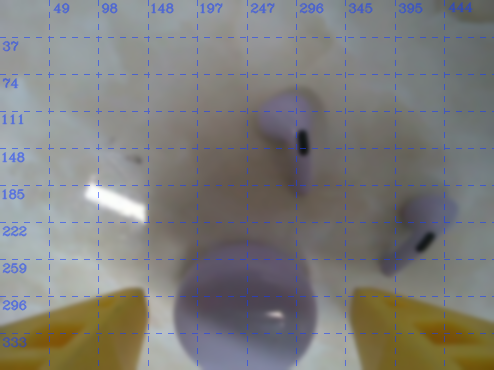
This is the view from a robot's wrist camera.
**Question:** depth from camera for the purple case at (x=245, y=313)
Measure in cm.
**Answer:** 10 centimeters

